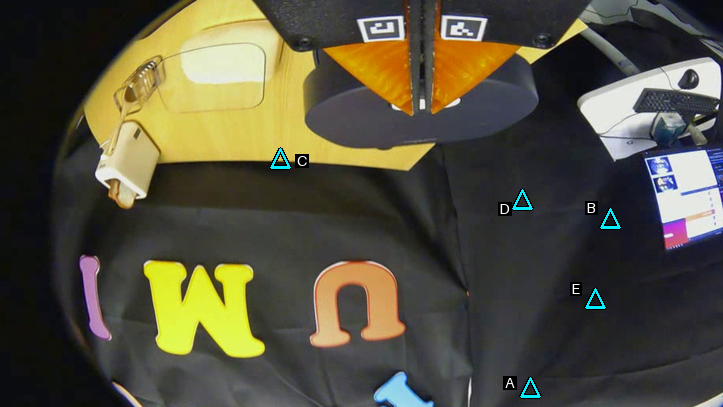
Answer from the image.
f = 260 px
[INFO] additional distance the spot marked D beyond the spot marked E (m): 0.274
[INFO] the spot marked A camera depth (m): 0.506
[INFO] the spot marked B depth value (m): 0.509
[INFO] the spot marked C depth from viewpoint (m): 0.715
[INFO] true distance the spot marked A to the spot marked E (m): 0.449
